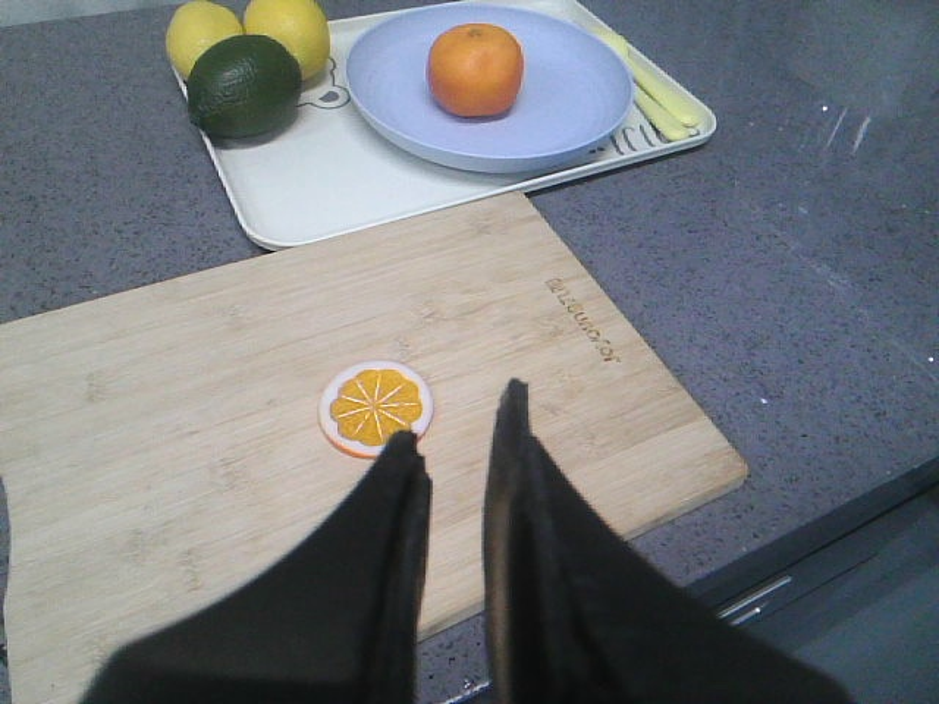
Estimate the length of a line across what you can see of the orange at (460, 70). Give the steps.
Real span: about 7.1 cm
Edges: (427, 70), (523, 70)
Apparent span = 523 - 427 = 96 px
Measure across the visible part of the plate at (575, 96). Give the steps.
Real span: about 21.9 cm
Edges: (347, 73), (631, 103)
Apparent span = sqrt((631 - 347)^2 + (103 - 73)^2) = 286 px
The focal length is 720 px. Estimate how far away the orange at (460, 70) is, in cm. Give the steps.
Distance = focal length * real span / apparent span = 720 * 7.1 / 96 = 53.2 cm
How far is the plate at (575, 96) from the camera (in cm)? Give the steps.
Distance = focal length * real span / apparent span = 720 * 21.9 / 286 = 55.1 cm
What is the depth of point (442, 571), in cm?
31.8
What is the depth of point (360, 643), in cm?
6.3
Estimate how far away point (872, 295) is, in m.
0.46
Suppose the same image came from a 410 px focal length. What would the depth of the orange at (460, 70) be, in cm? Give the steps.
Distance = focal length * real span / apparent span = 410 * 7.1 / 96 = 30.3 cm
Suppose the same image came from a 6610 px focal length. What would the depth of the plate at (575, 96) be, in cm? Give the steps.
Distance = focal length * real span / apparent span = 6610 * 21.9 / 286 = 506.2 cm
